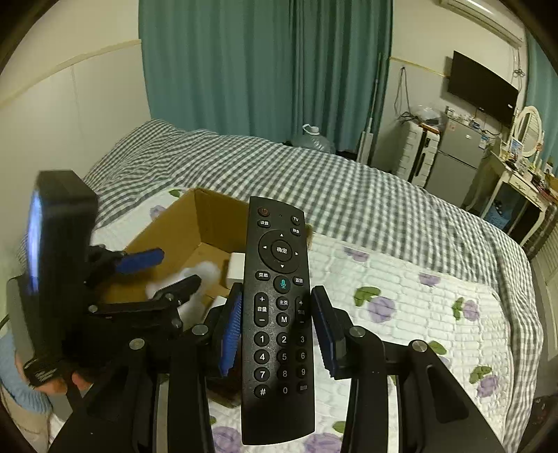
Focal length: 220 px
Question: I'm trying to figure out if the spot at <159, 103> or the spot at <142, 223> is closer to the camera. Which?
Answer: The spot at <142, 223> is closer.

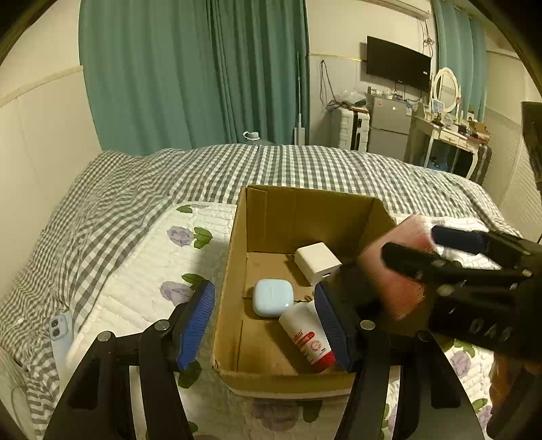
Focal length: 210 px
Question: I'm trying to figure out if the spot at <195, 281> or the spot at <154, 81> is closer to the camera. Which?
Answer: The spot at <195, 281> is closer.

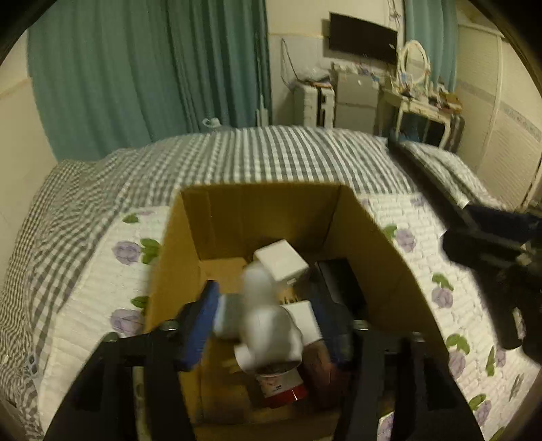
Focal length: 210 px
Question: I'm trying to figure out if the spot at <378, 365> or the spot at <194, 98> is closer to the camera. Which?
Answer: The spot at <378, 365> is closer.

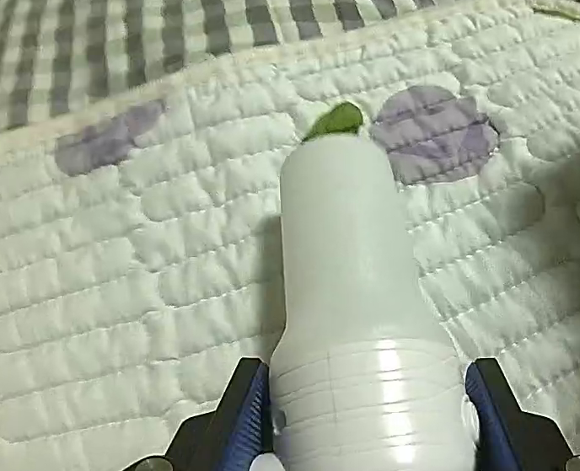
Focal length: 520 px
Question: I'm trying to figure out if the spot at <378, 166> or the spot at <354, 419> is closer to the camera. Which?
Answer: The spot at <354, 419> is closer.

